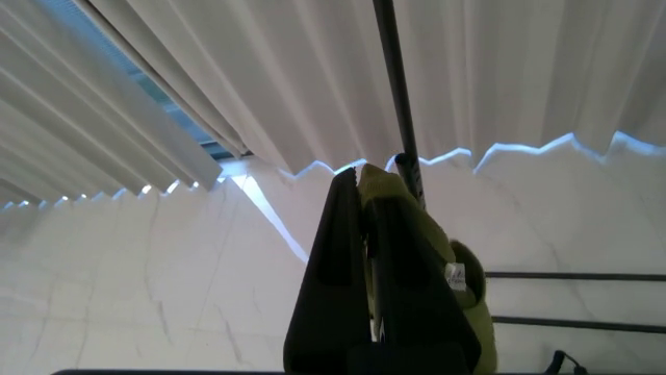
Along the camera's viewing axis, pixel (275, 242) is 5 ft out.
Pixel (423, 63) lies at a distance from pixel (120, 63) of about 4 ft.
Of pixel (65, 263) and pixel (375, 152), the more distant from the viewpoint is pixel (65, 263).
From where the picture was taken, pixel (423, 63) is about 4 ft away.
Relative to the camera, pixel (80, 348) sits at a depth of 5 ft.
